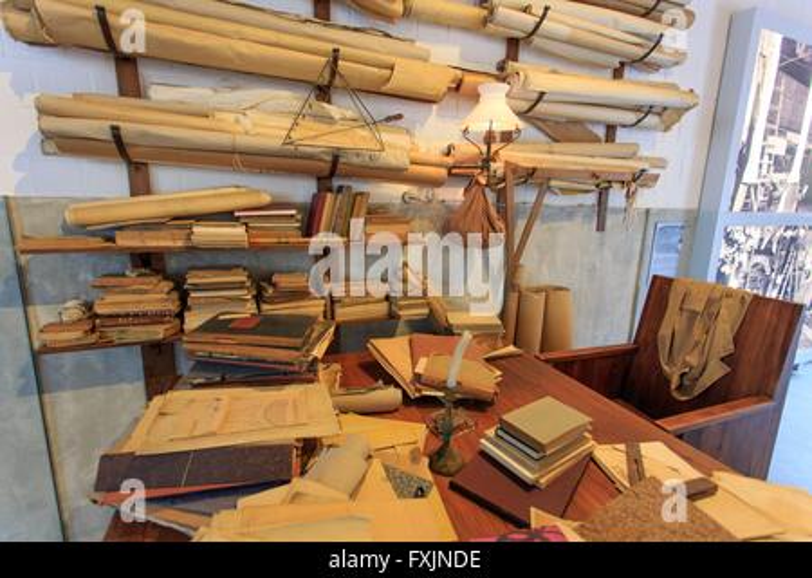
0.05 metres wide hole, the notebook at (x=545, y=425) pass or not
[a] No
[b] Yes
[a] No

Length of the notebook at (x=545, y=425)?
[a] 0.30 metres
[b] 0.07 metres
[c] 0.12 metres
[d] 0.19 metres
[d] 0.19 metres

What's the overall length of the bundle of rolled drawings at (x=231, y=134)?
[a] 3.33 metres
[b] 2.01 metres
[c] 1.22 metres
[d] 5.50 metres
[c] 1.22 metres

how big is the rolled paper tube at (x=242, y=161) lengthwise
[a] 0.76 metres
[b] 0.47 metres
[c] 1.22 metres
[c] 1.22 metres

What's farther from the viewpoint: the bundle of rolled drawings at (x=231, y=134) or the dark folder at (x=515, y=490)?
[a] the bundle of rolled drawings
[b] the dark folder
[a] the bundle of rolled drawings

